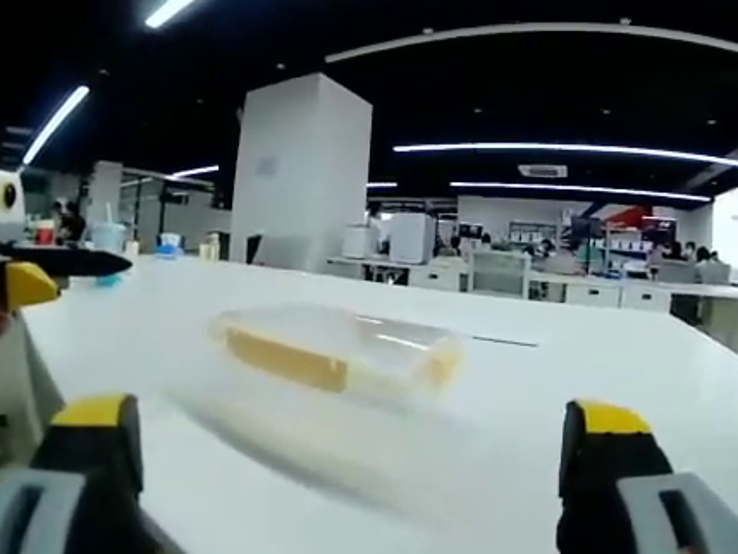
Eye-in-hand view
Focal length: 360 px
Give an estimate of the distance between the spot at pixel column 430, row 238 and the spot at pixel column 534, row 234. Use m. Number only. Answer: 3.79
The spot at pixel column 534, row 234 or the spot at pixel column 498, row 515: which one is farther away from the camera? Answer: spot at pixel column 534, row 234
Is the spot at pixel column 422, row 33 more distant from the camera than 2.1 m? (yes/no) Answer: Yes.
